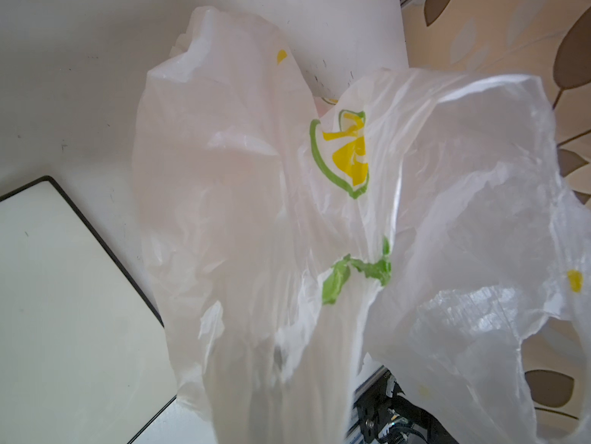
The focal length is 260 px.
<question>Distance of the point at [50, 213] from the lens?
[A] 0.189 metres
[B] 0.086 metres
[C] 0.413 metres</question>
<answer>[A] 0.189 metres</answer>
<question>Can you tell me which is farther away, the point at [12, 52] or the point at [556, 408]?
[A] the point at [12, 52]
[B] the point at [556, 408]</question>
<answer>[B] the point at [556, 408]</answer>
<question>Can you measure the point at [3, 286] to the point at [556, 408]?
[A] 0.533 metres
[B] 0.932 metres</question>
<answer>[B] 0.932 metres</answer>
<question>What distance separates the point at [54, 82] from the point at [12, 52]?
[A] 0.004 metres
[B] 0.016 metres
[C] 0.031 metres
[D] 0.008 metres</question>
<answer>[C] 0.031 metres</answer>
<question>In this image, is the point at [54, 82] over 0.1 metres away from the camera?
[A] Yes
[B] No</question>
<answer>[A] Yes</answer>
